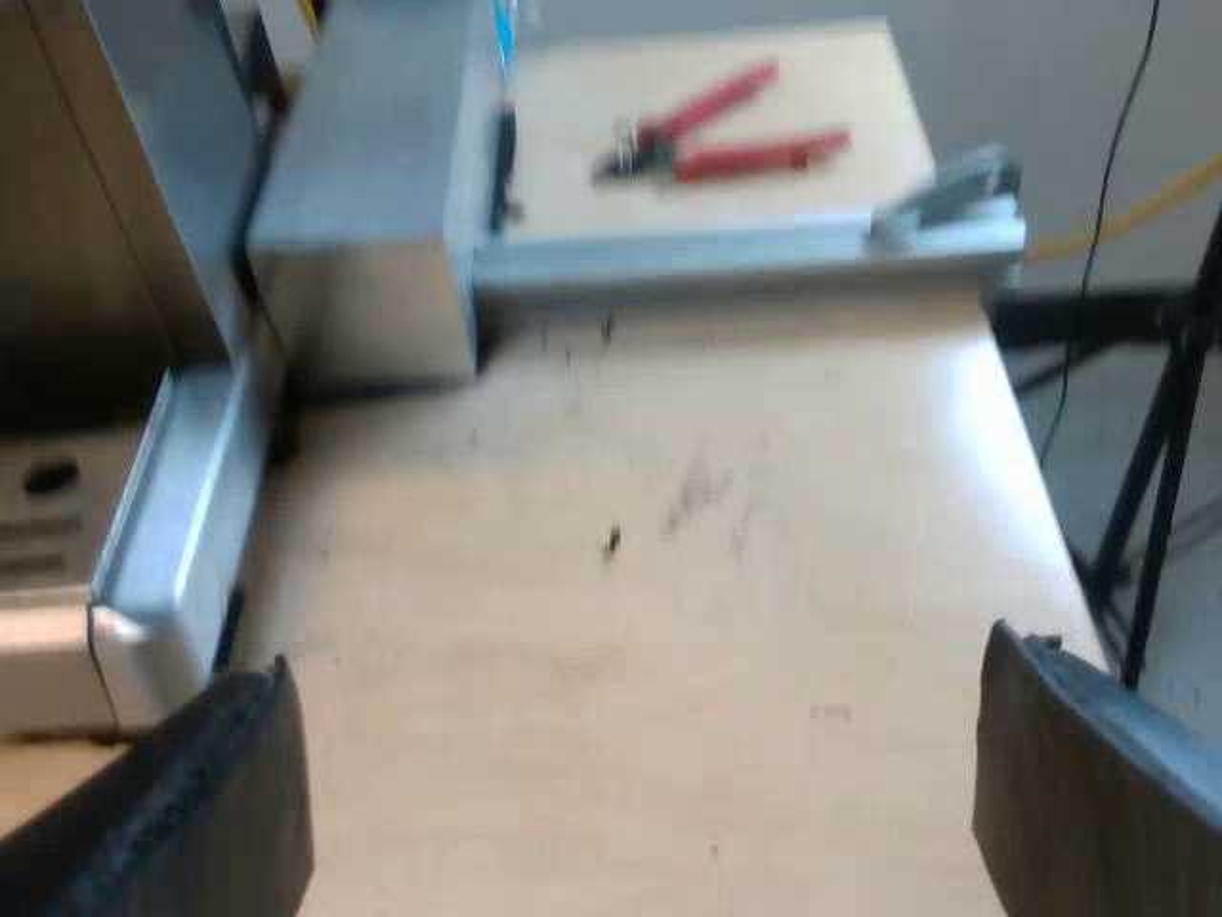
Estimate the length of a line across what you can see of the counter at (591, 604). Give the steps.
Real span ≈ 30.0 cm
Edges: (249, 604), (1083, 604)
Span in the image = 1083 - 249 = 834 px
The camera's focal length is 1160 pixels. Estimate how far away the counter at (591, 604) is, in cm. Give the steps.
Distance from the camera = focal length * real span / span in the image = 1160 * 30.0 / 834 = 41.7 cm
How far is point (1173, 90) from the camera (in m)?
1.312
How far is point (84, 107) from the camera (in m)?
0.378
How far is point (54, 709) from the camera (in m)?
0.377
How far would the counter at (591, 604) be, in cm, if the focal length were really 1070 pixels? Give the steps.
Distance from the camera = focal length * real span / span in the image = 1070 * 30.0 / 834 = 38.5 cm
